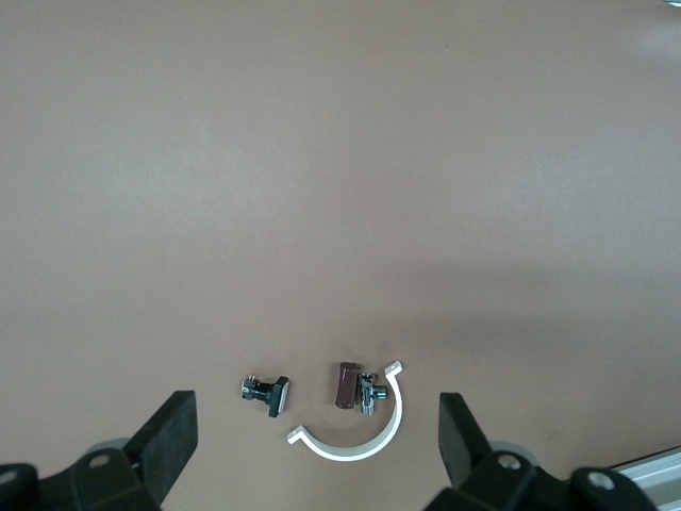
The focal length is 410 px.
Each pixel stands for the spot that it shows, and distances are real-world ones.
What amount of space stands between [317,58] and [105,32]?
0.287m

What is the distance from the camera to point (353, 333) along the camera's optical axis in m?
0.606

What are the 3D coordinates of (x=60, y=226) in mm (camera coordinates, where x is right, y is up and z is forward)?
(-399, 48, 575)

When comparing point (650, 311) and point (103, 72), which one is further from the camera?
point (650, 311)

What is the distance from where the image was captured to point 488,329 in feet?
2.010

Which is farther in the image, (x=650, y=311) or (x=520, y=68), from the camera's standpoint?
(x=650, y=311)

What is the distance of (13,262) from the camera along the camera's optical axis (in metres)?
0.577

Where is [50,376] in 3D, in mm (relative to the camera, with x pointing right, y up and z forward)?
(-427, -169, 595)

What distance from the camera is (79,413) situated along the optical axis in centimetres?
60.3

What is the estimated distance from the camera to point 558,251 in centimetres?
60.5

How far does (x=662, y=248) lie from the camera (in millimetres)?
610

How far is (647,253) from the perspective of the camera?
0.610 meters

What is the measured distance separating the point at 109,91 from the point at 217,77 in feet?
0.490

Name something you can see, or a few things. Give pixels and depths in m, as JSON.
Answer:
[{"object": "white curved clamp", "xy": [362, 446], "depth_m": 0.619}, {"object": "brown fitting", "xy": [345, 383], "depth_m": 0.589}]

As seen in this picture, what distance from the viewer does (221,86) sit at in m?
0.564

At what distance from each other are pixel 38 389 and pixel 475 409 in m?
0.646

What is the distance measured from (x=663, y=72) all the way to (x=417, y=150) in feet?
1.209
